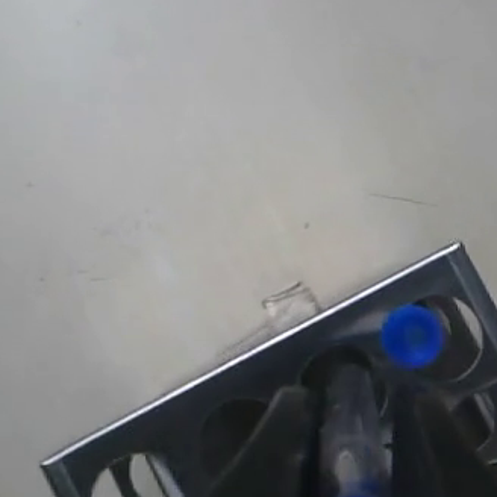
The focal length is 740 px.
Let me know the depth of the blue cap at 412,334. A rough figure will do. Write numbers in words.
Fourteen centimetres.
